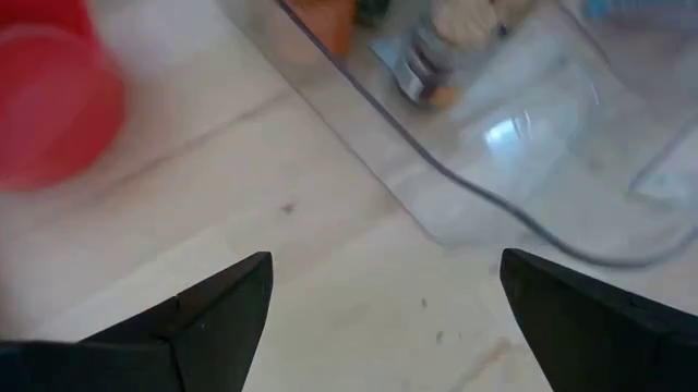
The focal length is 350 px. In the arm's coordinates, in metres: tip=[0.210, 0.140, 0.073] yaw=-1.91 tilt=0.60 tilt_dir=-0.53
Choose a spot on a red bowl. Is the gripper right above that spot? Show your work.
Red bowl: pixel (49, 103)
Going straight down, the gripper lands at: (350, 271)
Error right in the image ≈ -0.166 m
Error up in the image ≈ 0.089 m
Image right, in the arm's axes = (cos(yaw), sin(yaw)) = (cos(-1.91), sin(-1.91)) = (-0.333, -0.943)
Image up, in the arm's axes = (-sin(yaw), cos(yaw)) = (0.943, -0.333)
Move = error right · image right + error up · image up = -0.166 · (-0.333, -0.943) + 0.089 · (0.943, -0.333) = (0.139, 0.127) m
New position = tip + move = (0.210, 0.140) + (0.139, 0.127) = (0.349, 0.267) m
Distance to move = √(0.139² + 0.127²) = 0.188 m
Lined up (within 0.02 m)? 0.188 ≥ 0.02, so no
